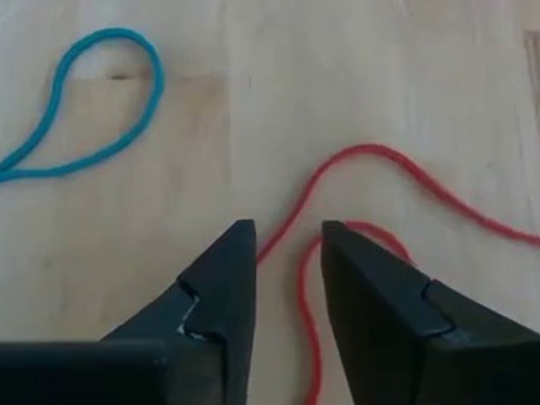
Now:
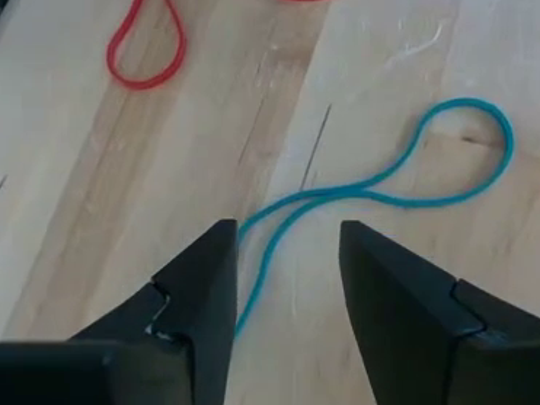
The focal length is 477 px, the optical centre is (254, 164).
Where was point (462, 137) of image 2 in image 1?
[109, 77]
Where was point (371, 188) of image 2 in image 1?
[18, 166]
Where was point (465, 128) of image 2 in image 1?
[110, 66]
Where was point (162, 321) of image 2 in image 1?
on the gripper
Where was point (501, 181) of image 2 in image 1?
[159, 114]
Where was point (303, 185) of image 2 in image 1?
out of view
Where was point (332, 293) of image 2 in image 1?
out of view
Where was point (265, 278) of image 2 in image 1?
out of view
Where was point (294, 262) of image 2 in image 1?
out of view
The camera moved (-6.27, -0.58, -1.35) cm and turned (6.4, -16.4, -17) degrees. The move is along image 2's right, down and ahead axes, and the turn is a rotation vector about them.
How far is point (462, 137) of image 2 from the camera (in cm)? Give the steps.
In image 1: (109, 77)
Lens distortion: small
Without the rotation = (109, 77) rotated by (-6.4, 16.4, 17) degrees = (271, 116)
Parallax in x = 271 - 462 = -191 px
Pixels from centre = 271 - 254 = 17 px
Depth = (focal length · move right - pixels from centre · move ahead) / parallax = (477 · (-6.27) - 17 · (-1.35)) / (-191) = (-2990.79 - (-22.95)) / (-191) = -2967.84 / (-191) = 15.5 cm
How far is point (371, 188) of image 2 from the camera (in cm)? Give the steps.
In image 1: (18, 166)
Lens distortion: small
Without the rotation = (18, 166) rotated by (-6.4, 16.4, 17) degrees = (170, 172)
Parallax in x = 170 - 371 = -201 px
Pixels from centre = 170 - 254 = -84 px
Depth = (focal length · move right - pixels from centre · move ahead) / parallax = (477 · (-6.27) - (-84) · (-1.35)) / (-201) = (-2990.79 - 113.4) / (-201) = -3104.19 / (-201) = 15.4 cm
